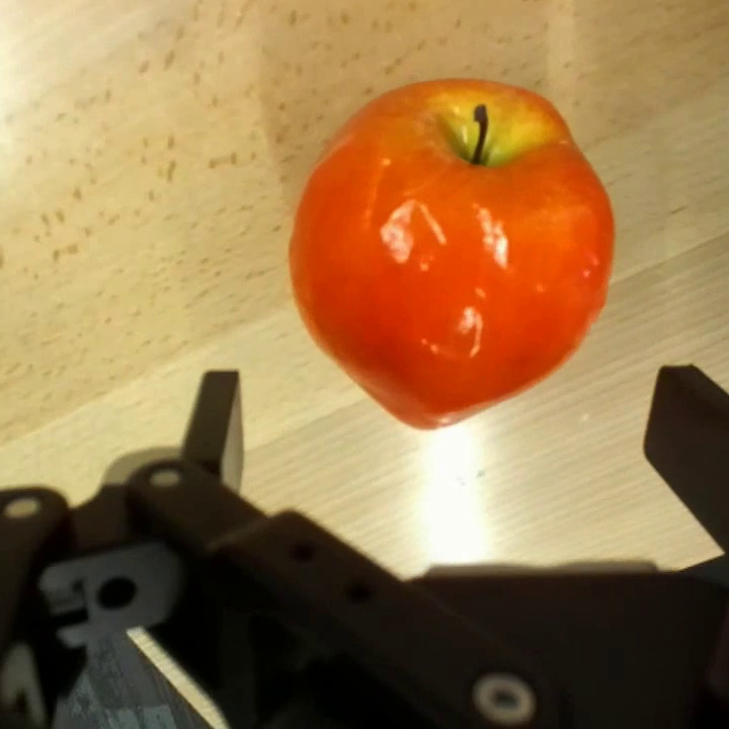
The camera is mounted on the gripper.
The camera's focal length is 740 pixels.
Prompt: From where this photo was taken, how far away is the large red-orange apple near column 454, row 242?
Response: 6.3 inches

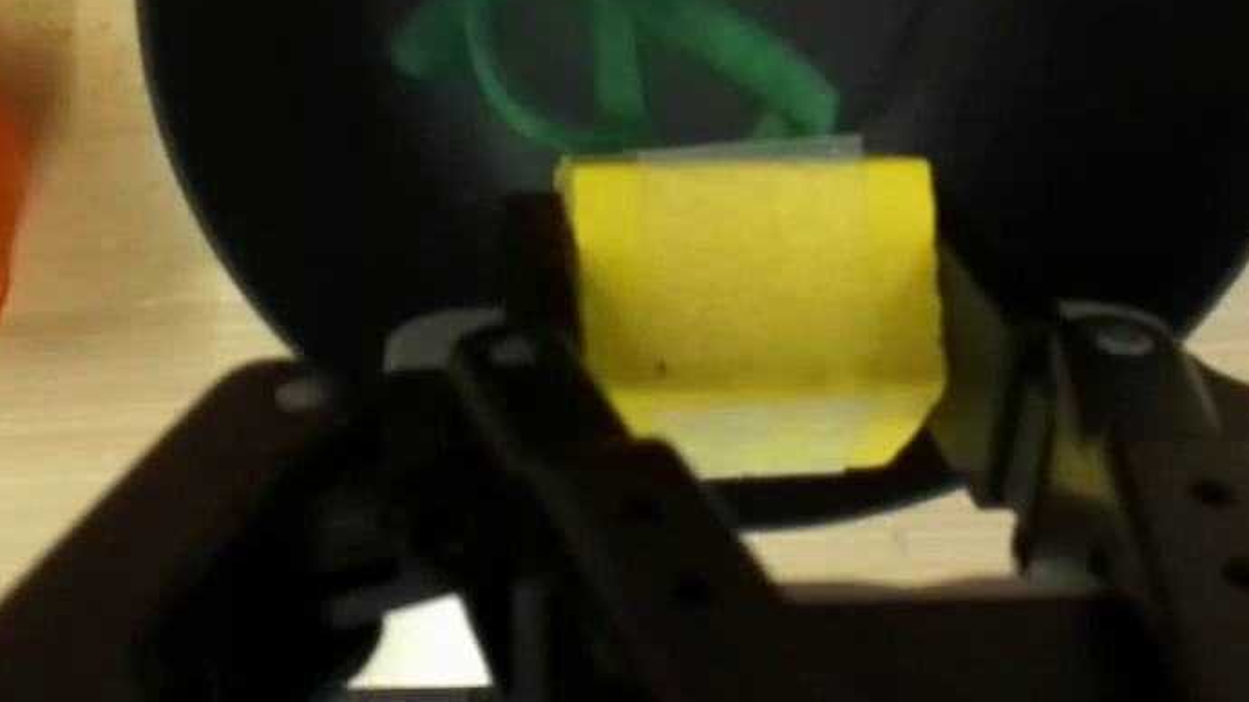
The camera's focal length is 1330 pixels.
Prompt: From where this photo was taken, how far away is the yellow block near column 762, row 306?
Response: 5.9 inches

